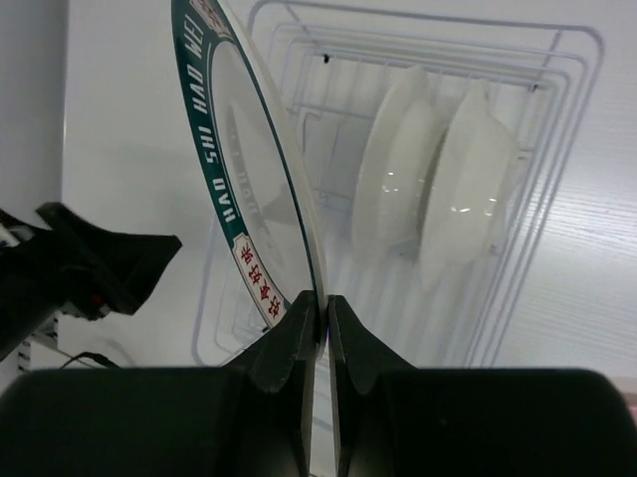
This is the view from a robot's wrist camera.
Tell me: point (100,25) or point (463,176), which is nearer the camera?

Point (463,176).

For this image, determine the depth of point (369,159). (Unit: millimetres) Roughly is fine.

275 millimetres.

i need the depth for point (53,29)
(Unit: millimetres) Roughly is fine.

700 millimetres.

What's the depth of point (532,287) in this frame (millimetres)? Roughly is fine.

410 millimetres.

How far from the camera would you say point (13,291) is (millimetres)? Roughly is fine.

266 millimetres.

How far do you reckon point (369,159) is from point (345,123) (millimetres)? Roughly is fine.

208 millimetres.

